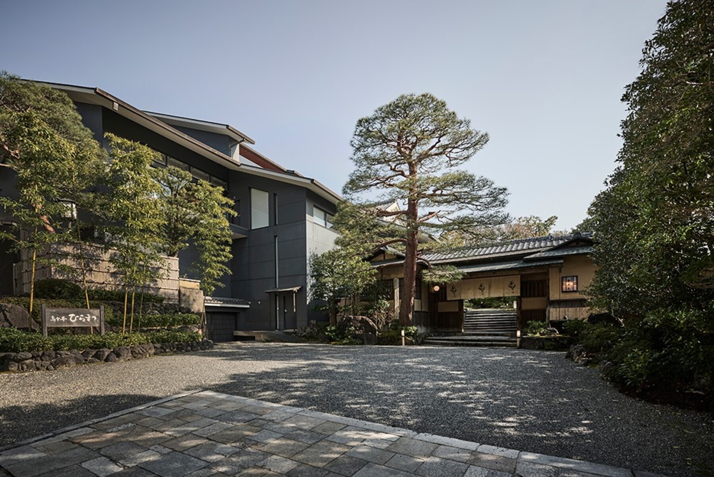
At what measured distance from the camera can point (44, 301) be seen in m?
8.50

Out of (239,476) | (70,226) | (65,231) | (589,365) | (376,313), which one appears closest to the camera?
(239,476)

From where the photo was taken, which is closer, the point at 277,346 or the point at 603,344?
the point at 603,344

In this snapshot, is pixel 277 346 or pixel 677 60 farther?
pixel 277 346

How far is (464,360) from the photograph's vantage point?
880 cm

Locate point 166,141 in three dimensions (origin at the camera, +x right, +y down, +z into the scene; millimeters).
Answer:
(-8739, -4456, 16312)

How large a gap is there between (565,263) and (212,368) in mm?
12170

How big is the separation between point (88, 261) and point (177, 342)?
11.0 ft

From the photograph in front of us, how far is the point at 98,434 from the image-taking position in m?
3.75

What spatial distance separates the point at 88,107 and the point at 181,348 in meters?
10.2

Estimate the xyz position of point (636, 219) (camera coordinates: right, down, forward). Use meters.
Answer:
(4.64, -0.32, 5.92)

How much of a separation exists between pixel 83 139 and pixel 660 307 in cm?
1465

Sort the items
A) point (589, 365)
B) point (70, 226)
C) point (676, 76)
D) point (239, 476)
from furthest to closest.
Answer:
point (70, 226)
point (589, 365)
point (676, 76)
point (239, 476)

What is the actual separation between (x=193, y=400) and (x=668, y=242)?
6423 mm

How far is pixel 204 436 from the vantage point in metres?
3.68

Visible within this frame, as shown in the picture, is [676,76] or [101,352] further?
[101,352]

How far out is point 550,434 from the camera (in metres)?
3.61

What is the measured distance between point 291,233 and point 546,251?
11.3 m

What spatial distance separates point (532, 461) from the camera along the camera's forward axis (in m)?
2.97

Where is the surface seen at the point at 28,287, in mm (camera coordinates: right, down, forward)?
(-8674, 1298, 9391)

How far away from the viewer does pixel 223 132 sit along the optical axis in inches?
751

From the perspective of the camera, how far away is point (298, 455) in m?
3.20

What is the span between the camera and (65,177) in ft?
28.0
